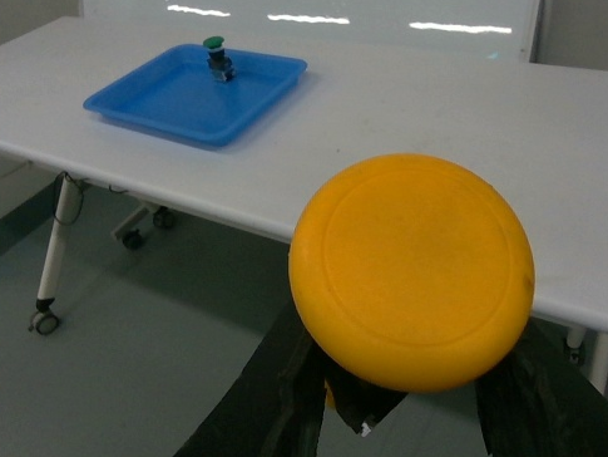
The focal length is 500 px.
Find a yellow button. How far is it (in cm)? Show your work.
Position in the image: (410, 269)
Endpoints: (329, 179), (493, 364)
Size in the image = √((493 − 329)² + (364 − 179)²) = 247 px
True size ≈ 3.7 cm
Depth = focal length × true size / size in the image = 500 × 3.7 / 247 = 7.5 cm
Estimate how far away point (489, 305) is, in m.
0.070
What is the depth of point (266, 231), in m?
0.614
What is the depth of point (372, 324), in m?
0.068
